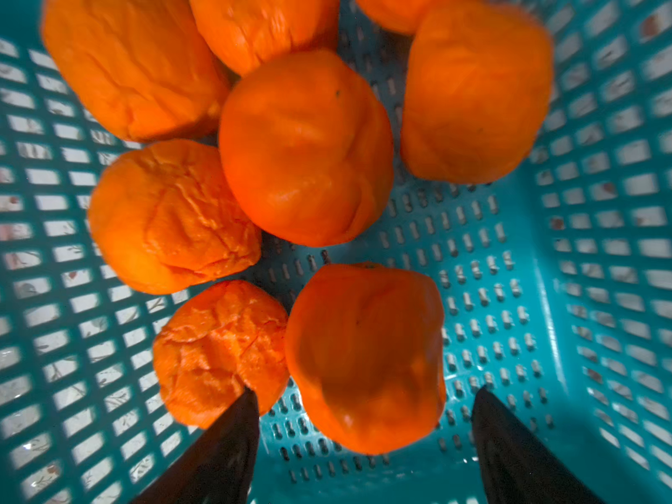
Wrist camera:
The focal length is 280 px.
How much does the wrist need to advance for the fingertips to be even with the teal basket at (633, 261)? 1.3 in
How far across, left or right, is the teal basket at (633, 261) from the jaws? right by 3.9 in
Where does the orange at (363, 349) sit laterally compared with the fingertips? left by 0.1 in
